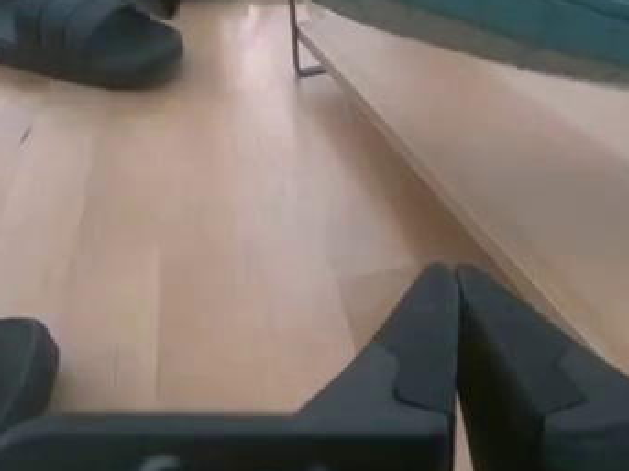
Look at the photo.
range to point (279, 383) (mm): 287
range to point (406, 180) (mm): 403
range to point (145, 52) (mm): 516
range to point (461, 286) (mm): 93
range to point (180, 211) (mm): 392
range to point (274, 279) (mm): 340
